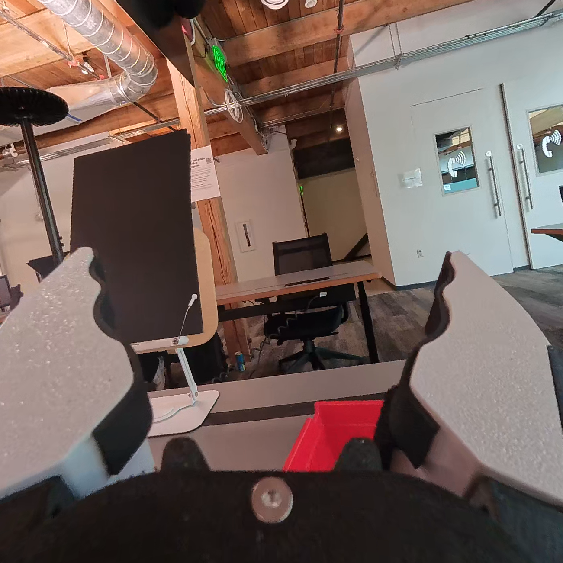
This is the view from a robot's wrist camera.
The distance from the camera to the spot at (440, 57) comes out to 4.31 m.
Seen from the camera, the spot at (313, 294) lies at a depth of 1.95 m.
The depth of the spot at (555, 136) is 4.31 m.
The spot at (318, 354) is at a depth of 2.43 m.
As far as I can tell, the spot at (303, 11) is 3.71 m from the camera.
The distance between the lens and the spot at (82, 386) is 0.07 m.
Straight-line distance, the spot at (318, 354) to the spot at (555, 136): 4.33 m.
